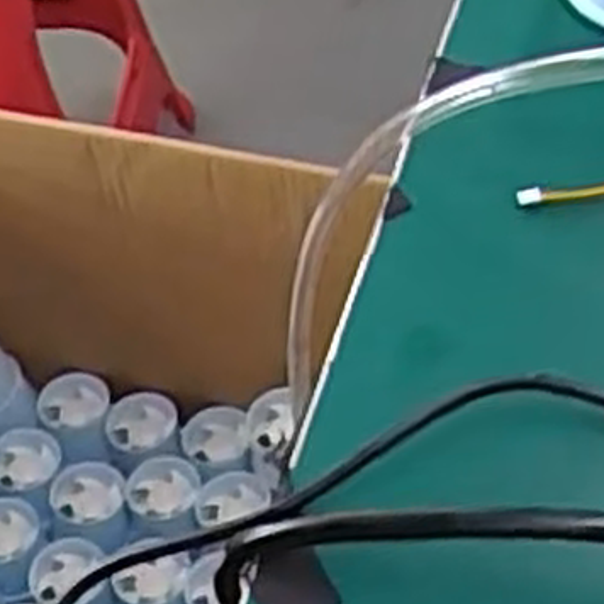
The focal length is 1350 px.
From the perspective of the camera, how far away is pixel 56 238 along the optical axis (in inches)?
34.46

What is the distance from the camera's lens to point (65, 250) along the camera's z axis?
88.1cm

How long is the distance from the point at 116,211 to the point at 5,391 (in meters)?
0.212

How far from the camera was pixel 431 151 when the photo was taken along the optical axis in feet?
1.029

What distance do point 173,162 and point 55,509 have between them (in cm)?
29.3

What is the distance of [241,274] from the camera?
86.1 centimetres

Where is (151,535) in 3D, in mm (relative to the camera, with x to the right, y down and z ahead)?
(-101, 157, 914)

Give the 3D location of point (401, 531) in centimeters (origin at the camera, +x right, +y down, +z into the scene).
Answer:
(1.8, 4.1, 24.2)

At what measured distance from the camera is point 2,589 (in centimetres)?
91.4

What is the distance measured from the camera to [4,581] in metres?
0.916

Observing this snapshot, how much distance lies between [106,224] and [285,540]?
24.18 inches

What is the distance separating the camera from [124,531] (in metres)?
0.935

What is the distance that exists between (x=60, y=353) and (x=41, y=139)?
0.229 meters

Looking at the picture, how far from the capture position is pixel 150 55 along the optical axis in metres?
1.310

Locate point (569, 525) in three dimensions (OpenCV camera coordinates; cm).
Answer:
(4.7, 3.9, 23.6)

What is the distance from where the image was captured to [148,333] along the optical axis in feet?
3.060
